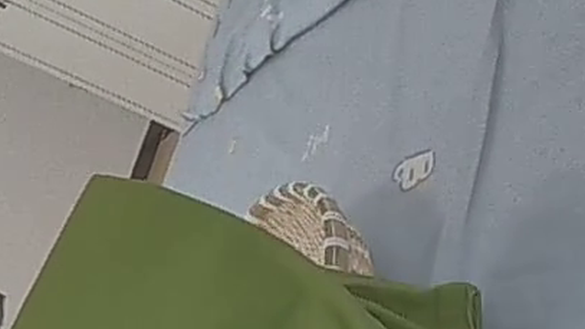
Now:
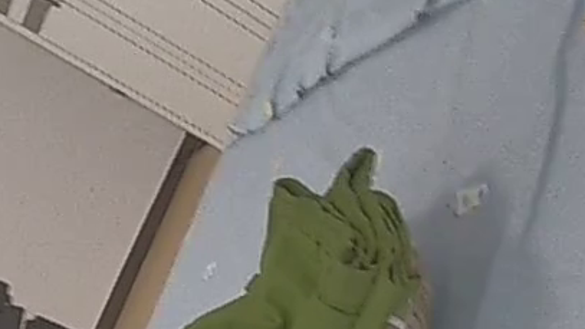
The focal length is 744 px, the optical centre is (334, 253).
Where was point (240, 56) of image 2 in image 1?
[190, 38]
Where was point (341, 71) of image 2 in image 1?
[285, 47]
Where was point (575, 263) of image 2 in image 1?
[525, 233]
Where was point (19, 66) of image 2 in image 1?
out of view
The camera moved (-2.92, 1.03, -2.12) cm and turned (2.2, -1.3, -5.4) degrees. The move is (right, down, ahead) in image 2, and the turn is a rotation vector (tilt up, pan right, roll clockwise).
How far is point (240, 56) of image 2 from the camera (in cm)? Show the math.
Match in image 1: (190, 38)
Lens distortion: too large to triangulate
Depth ≈ 212.7 cm
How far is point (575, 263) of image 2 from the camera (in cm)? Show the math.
Match in image 1: (525, 233)
Lens distortion: too large to triangulate
Depth ≈ 48.3 cm
